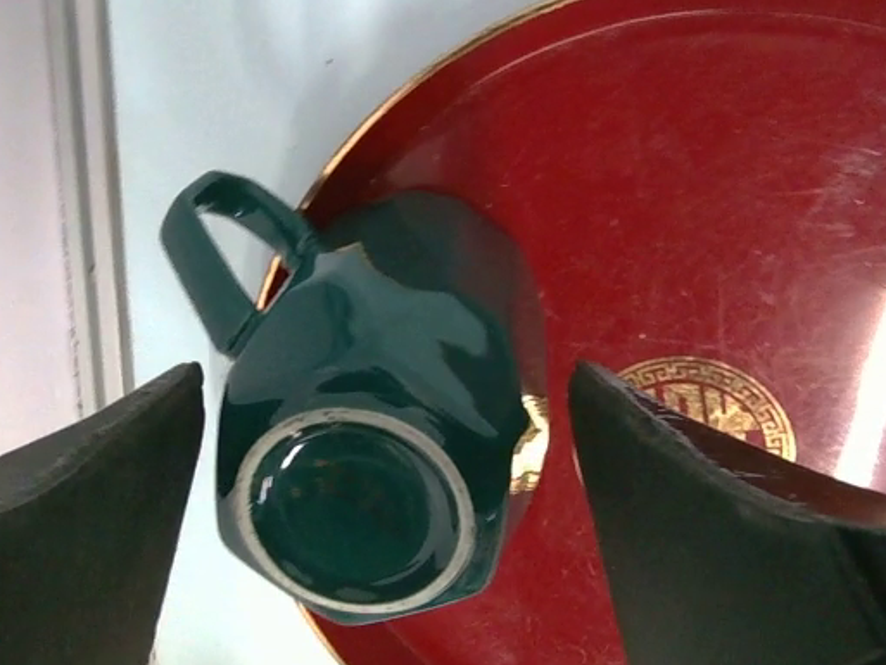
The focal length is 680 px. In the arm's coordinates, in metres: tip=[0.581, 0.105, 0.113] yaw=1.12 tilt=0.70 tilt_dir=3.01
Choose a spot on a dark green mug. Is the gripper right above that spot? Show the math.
Dark green mug: at (382, 444)
Going straight down, the gripper lands at: (386, 379)
Gap right in the image ~ 0.007 m
Gap up in the image ~ -0.003 m
Image right, in the arm's axes = (cos(yaw), sin(yaw)) = (cos(1.12), sin(1.12)) = (0.436, 0.900)
Image up, in the arm's axes = (-sin(yaw), cos(yaw)) = (-0.900, 0.436)
Move = gap right * image right + gap up * image up = 0.007 * (0.436, 0.900) + (-0.003) * (-0.900, 0.436) = (0.006, 0.005) m
Target = tip + move = (0.581, 0.105) + (0.006, 0.005) = (0.587, 0.110) m
Distance to move = sqrt(0.006**2 + 0.005**2) = 0.008 m
Lined up (within 0.02 m)? 0.008 < 0.02, so yes
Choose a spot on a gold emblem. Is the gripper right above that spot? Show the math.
Gold emblem: at (712, 392)
Going straight down, the gripper lands at: (386, 379)
Gap right in the image ~ 0.085 m
Gap up in the image ~ -0.030 m
Image right, in the arm's axes = (cos(yaw), sin(yaw)) = (cos(1.12), sin(1.12)) = (0.436, 0.900)
Image up, in the arm's axes = (-sin(yaw), cos(yaw)) = (-0.900, 0.436)
Move = gap right * image right + gap up * image up = 0.085 * (0.436, 0.900) + (-0.030) * (-0.900, 0.436) = (0.064, 0.063) m
Target = tip + move = (0.581, 0.105) + (0.064, 0.063) = (0.645, 0.168) m
Distance to move = sqrt(0.064**2 + 0.063**2) = 0.090 m
Lined up (within 0.02 m)? 0.090 >= 0.02, so no
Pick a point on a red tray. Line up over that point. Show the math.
Red tray: at (702, 142)
Going straight down, the gripper lands at: (386, 379)
Gap right in the image ~ 0.074 m
Gap up in the image ~ 0.050 m
Image right, in the arm's axes = (cos(yaw), sin(yaw)) = (cos(1.12), sin(1.12)) = (0.436, 0.900)
Image up, in the arm's axes = (-sin(yaw), cos(yaw)) = (-0.900, 0.436)
Move = gap right * image right + gap up * image up = 0.074 * (0.436, 0.900) + 0.050 * (-0.900, 0.436) = (-0.013, 0.088) m
Target = tip + move = (0.581, 0.105) + (-0.013, 0.088) = (0.568, 0.193) m
Distance to move = sqrt((-0.013)**2 + 0.088**2) = 0.089 m
Lined up to begin with (within 0.02 m)? 0.089 >= 0.02, so no
